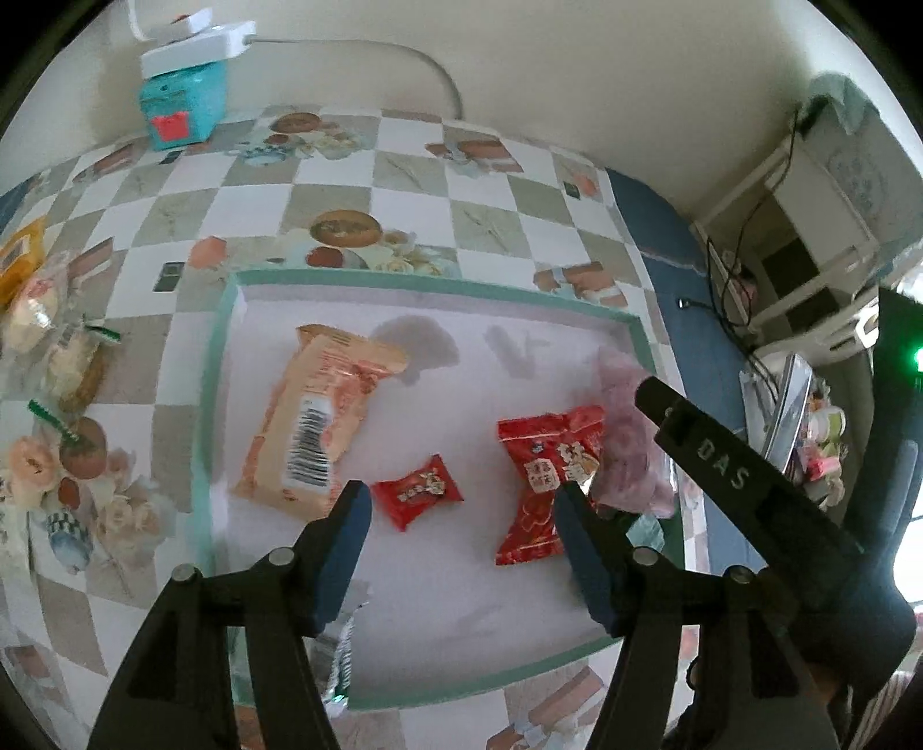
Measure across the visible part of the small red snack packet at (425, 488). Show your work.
True size ≈ 4.0 cm
Edge pixels: (384, 510), (450, 475)
Size in pixels = √((450 − 384)² + (510 − 475)²) = 75 px
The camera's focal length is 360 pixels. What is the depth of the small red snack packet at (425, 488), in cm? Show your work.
Distance from the camera = focal length × true size / size in pixels = 360 × 4.0 / 75 = 19.2 cm
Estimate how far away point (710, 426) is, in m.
0.095
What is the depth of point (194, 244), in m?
0.187
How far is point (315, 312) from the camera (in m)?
0.201
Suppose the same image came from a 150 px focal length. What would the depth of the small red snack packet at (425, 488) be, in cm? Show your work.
Distance from the camera = focal length × true size / size in pixels = 150 × 4.0 / 75 = 8.0 cm
